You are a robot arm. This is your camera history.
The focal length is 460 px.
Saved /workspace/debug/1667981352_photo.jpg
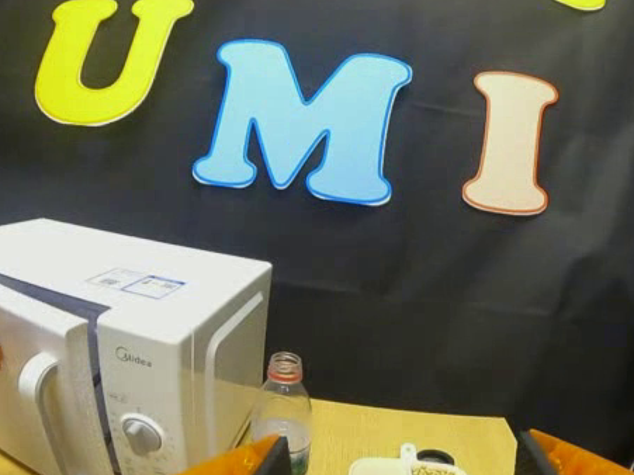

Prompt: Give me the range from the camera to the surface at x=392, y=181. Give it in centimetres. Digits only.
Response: 78

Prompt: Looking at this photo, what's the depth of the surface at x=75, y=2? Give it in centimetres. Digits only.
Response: 77

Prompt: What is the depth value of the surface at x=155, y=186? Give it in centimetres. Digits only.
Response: 81

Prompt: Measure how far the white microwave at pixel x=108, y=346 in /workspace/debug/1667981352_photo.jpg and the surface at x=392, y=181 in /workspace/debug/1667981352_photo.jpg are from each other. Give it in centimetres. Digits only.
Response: 57

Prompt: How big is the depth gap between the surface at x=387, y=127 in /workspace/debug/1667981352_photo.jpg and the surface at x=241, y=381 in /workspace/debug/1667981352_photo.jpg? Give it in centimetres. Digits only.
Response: 26

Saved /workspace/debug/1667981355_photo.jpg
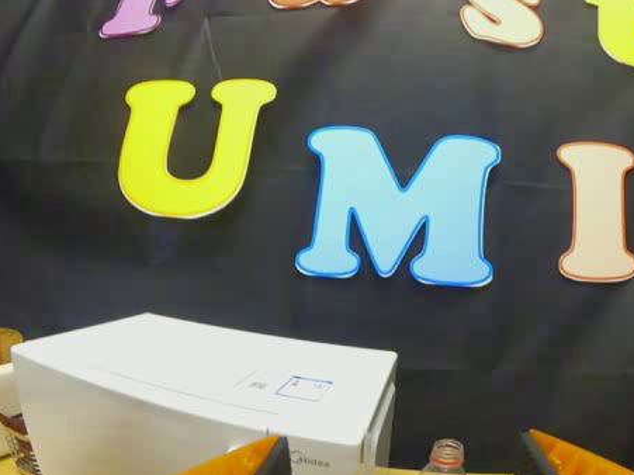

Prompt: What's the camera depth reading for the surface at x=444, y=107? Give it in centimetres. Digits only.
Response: 81

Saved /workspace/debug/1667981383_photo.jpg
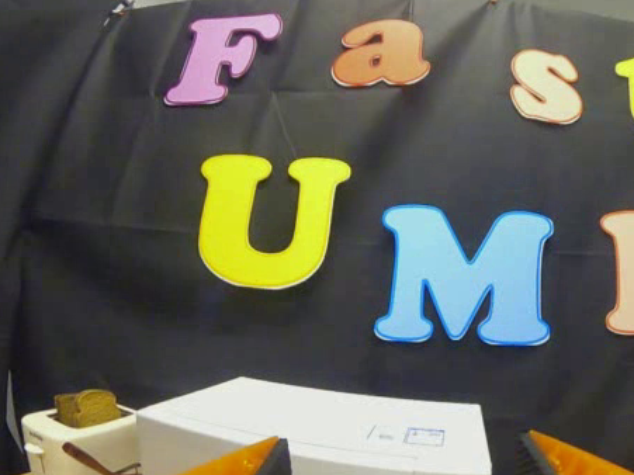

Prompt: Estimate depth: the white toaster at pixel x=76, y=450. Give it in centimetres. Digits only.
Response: 50

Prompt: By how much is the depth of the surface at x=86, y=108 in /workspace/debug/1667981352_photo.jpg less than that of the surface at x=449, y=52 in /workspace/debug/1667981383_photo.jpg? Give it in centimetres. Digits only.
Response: 22

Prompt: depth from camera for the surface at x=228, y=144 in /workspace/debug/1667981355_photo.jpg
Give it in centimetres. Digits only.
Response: 88

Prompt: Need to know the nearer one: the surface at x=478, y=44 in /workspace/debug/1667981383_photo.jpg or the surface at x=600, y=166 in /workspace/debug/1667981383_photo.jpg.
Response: surface at x=600, y=166 in /workspace/debug/1667981383_photo.jpg

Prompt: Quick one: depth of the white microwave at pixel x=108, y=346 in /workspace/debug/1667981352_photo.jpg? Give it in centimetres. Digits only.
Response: 35

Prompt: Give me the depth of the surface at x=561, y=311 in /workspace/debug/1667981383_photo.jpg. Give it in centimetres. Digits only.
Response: 80

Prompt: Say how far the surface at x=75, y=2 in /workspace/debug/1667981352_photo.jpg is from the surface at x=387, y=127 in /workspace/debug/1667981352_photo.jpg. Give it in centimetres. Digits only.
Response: 77

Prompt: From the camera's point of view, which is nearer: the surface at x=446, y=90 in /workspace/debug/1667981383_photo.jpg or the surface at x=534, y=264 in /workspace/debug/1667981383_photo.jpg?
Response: surface at x=534, y=264 in /workspace/debug/1667981383_photo.jpg

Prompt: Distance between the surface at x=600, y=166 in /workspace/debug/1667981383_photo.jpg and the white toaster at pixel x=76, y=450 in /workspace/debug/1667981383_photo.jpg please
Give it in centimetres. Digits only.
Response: 115

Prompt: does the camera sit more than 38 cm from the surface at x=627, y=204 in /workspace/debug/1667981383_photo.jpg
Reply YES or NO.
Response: YES

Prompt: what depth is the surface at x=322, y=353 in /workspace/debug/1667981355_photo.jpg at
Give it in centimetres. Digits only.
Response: 58

